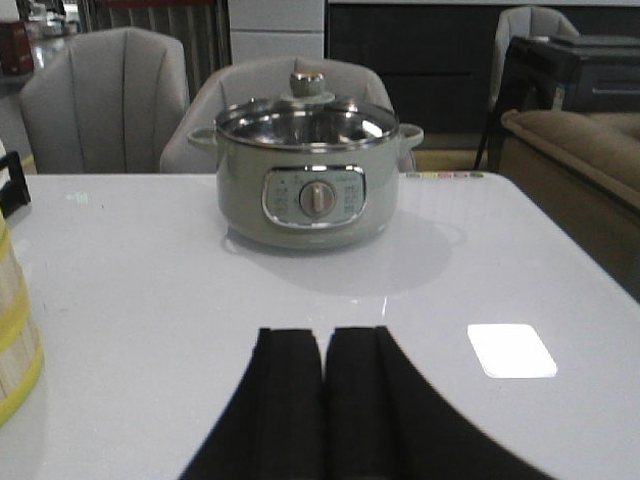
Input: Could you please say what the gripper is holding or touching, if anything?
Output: Nothing, as far as can be seen
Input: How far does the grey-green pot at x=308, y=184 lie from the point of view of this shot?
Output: 56.0 centimeters
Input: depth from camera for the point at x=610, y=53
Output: 169.9 centimeters
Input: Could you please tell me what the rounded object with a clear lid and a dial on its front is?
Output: It is an electric cooking pot with a glass lid.
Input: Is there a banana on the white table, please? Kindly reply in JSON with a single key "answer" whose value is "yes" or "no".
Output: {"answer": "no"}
